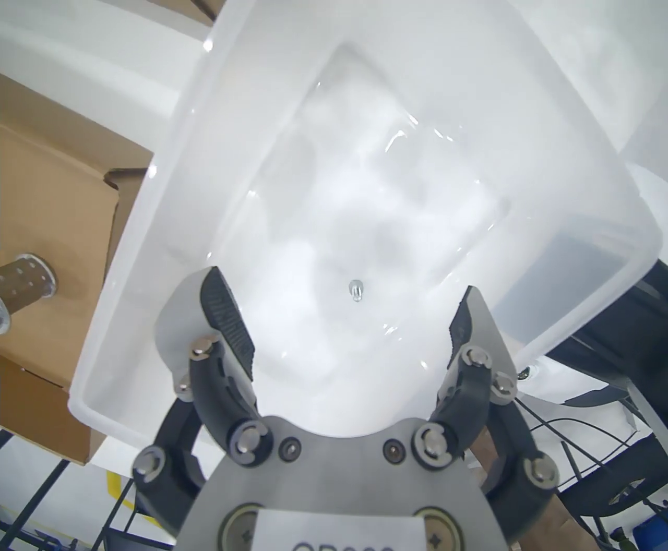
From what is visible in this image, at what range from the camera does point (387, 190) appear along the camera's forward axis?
0.618 ft

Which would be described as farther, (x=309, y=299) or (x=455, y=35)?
(x=309, y=299)

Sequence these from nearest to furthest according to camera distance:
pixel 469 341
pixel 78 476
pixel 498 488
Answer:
1. pixel 498 488
2. pixel 469 341
3. pixel 78 476

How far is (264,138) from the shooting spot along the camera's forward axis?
0.173m

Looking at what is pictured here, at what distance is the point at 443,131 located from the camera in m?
0.170

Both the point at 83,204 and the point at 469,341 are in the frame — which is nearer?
the point at 469,341

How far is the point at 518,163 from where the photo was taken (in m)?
0.176

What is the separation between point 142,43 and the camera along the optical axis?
0.151 m

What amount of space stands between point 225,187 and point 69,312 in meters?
0.215

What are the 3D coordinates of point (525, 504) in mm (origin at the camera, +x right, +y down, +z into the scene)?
(49, 57, 56)

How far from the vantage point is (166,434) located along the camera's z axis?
0.075 metres

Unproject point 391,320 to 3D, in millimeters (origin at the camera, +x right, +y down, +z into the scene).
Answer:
(58, 41, 237)

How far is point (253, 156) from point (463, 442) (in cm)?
19.5

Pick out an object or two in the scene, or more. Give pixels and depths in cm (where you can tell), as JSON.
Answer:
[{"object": "small bolt", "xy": [354, 290], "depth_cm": 22.5}, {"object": "clear bin", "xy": [172, 155]}]

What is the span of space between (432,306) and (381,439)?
0.616ft

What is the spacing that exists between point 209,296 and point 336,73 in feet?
0.524

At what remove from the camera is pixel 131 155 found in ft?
0.520

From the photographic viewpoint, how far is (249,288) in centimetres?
22.4
